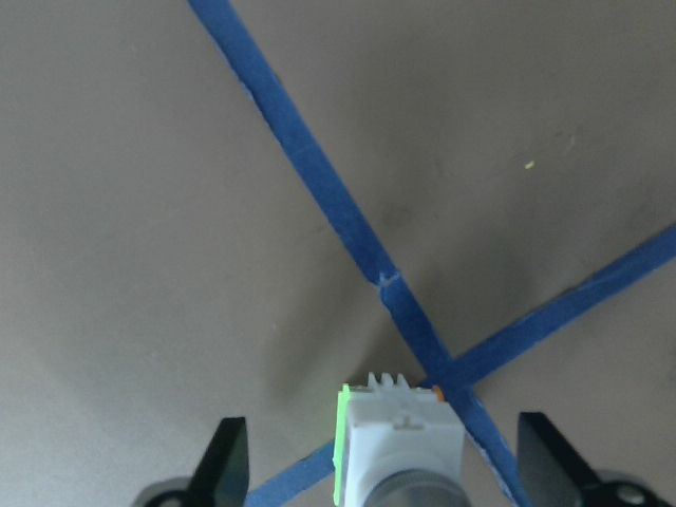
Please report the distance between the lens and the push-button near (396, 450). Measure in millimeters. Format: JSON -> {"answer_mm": 125}
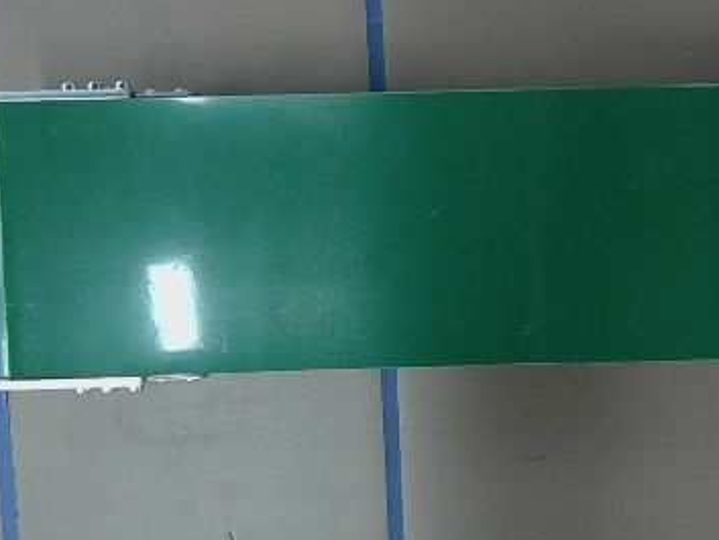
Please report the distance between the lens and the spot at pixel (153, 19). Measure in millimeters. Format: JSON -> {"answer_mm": 573}
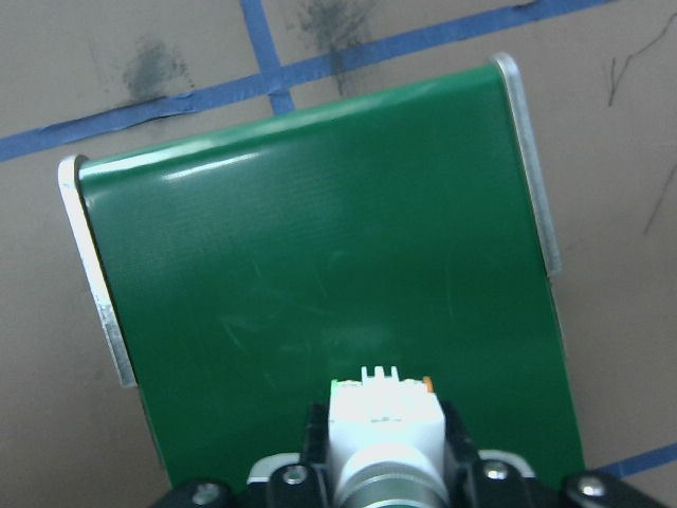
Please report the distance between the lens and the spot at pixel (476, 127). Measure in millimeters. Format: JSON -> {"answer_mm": 171}
